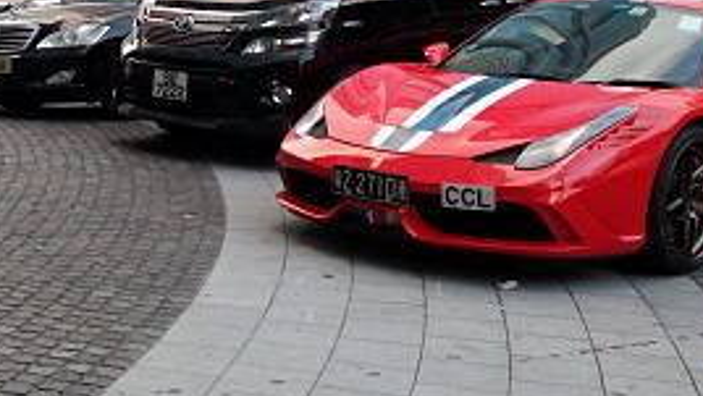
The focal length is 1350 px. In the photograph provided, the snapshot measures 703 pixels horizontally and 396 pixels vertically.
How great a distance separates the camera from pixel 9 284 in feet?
19.7

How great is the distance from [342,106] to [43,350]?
263 centimetres

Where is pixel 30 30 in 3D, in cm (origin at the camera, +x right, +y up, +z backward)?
(-280, 146, -1153)

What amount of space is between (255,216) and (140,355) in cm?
281

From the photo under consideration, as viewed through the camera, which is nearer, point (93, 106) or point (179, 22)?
point (179, 22)

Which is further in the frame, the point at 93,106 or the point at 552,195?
the point at 93,106

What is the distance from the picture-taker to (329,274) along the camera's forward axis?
6507 millimetres

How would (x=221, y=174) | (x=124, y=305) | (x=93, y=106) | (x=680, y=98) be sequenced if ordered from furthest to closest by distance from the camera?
1. (x=93, y=106)
2. (x=221, y=174)
3. (x=680, y=98)
4. (x=124, y=305)

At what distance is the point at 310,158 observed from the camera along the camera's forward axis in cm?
682

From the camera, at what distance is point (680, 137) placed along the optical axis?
6.66m

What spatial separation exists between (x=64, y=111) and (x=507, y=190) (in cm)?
761

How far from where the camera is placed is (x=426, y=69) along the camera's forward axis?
24.8 feet

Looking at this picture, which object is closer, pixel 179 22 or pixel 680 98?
pixel 680 98

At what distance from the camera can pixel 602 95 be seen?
22.2 ft

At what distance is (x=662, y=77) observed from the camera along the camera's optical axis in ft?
23.2

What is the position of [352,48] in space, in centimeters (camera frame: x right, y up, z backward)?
(1, 105, -950)

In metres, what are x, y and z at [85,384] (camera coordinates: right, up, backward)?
(-0.93, -0.65, -4.70)

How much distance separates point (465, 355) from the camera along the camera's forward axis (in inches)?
208

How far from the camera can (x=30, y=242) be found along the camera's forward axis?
6.88 metres

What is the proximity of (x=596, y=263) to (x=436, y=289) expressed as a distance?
111 centimetres

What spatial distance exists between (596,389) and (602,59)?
276cm

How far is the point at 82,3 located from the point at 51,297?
6760 millimetres

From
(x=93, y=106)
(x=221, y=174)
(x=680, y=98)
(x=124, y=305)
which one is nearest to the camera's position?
(x=124, y=305)
